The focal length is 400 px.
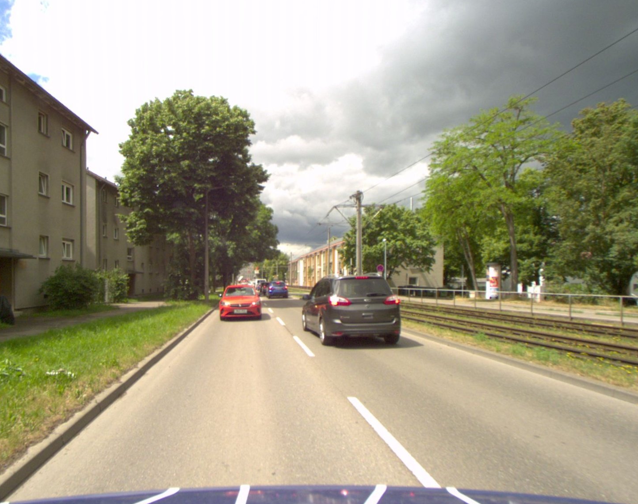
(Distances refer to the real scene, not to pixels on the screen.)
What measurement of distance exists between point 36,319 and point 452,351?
1460 cm

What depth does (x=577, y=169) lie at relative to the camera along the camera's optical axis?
118 ft

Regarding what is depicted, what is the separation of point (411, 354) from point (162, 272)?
4004cm

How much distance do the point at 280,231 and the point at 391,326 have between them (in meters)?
36.0

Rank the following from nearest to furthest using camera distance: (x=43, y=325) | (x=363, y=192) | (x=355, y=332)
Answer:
(x=355, y=332) < (x=43, y=325) < (x=363, y=192)

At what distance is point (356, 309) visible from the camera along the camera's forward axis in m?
8.69

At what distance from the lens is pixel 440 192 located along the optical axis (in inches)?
1357

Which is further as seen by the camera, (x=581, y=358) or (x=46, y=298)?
(x=46, y=298)

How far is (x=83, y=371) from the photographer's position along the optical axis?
19.3ft

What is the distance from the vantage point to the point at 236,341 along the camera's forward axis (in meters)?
10.9

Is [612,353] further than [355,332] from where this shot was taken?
Yes

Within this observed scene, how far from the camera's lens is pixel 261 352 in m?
9.23

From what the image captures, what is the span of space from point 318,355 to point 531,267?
131ft

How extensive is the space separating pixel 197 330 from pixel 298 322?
426cm

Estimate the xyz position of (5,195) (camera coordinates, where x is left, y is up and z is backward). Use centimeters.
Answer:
(1212, 226, -1379)

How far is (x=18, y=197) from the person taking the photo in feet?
47.0

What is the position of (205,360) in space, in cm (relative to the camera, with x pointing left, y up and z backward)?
(253, -236, -836)

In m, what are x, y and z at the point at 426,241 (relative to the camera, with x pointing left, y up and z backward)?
(-12.47, 1.10, -52.91)

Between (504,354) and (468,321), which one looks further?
(468,321)

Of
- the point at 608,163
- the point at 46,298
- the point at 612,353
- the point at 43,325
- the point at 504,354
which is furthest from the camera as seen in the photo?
the point at 608,163

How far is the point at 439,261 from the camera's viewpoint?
2414 inches

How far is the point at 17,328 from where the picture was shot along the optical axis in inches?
433

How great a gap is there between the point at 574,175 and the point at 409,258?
24.0m
